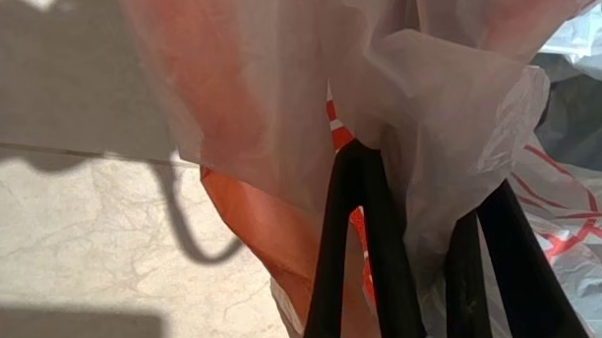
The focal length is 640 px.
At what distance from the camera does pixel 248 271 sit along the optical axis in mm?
469

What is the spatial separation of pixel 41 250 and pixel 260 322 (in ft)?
0.523

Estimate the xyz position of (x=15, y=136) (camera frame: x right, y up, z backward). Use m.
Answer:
(-0.177, 0.020, -0.415)

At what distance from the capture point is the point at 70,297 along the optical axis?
45.6 cm

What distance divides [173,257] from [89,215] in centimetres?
6.3

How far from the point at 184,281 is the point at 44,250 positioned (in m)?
0.094

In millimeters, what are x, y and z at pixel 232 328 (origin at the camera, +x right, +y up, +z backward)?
(-51, -118, -479)

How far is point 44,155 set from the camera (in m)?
0.422

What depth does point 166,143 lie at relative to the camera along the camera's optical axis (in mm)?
428

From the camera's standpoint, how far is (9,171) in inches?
16.66

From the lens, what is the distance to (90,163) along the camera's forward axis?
42.7cm

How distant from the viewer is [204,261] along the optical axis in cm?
46.1

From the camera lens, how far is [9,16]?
39.0 centimetres
